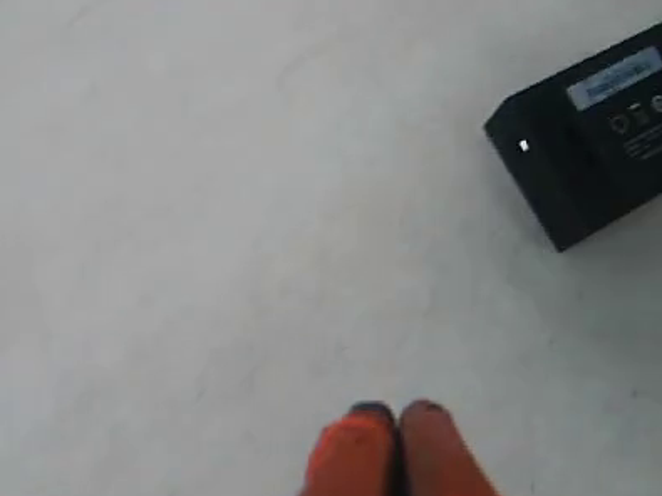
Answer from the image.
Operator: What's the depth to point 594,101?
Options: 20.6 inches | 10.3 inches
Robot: 10.3 inches
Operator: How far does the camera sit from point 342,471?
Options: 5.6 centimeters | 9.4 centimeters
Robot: 9.4 centimeters
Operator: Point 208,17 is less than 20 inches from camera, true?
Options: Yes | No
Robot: Yes
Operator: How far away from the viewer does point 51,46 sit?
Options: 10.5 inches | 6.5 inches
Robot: 10.5 inches
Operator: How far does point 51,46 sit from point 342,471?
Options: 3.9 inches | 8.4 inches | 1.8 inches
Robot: 8.4 inches
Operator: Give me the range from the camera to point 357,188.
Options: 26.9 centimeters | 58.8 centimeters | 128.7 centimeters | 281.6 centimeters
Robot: 26.9 centimeters
